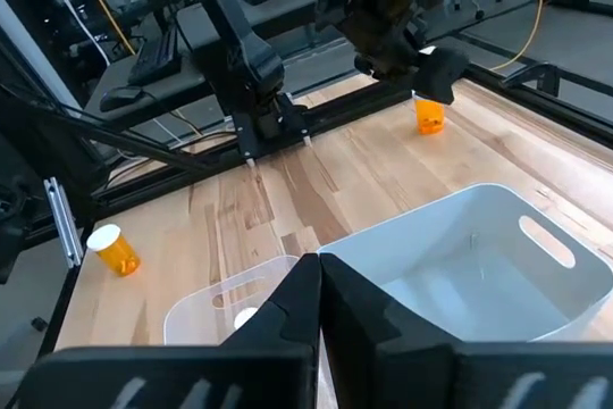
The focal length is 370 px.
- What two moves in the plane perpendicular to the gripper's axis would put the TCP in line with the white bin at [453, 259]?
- Right by 0.159m and down by 0.129m
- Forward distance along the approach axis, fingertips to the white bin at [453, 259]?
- About 0.239m
